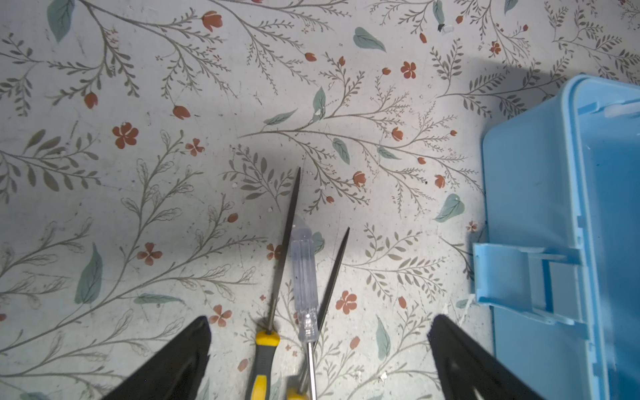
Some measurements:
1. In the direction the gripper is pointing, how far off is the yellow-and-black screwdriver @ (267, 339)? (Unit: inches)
about 1.4 in
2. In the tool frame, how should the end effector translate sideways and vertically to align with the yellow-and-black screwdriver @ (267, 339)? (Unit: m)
left by 0.035 m, then down by 0.059 m
